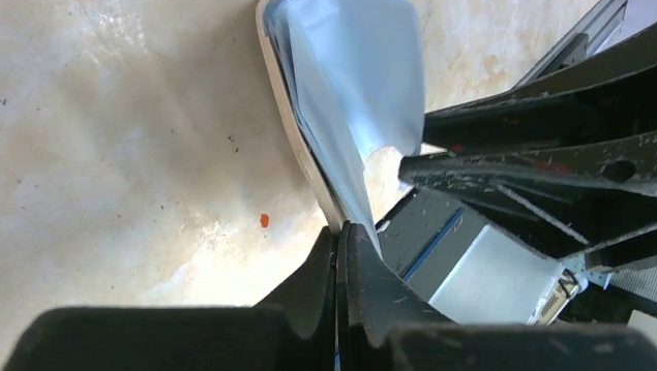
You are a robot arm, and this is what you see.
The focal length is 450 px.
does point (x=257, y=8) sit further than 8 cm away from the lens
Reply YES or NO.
YES.
